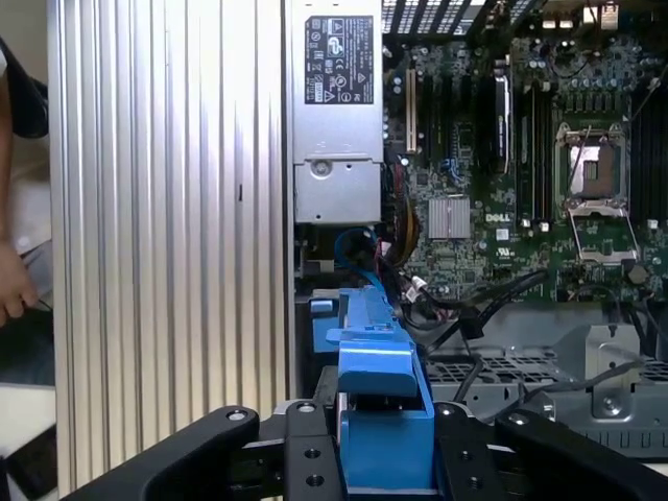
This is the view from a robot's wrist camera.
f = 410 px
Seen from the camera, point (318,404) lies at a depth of 11.4 centimeters.
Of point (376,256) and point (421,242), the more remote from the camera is point (421,242).
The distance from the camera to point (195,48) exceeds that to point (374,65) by 16.8 centimeters.
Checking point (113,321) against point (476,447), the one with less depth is point (476,447).
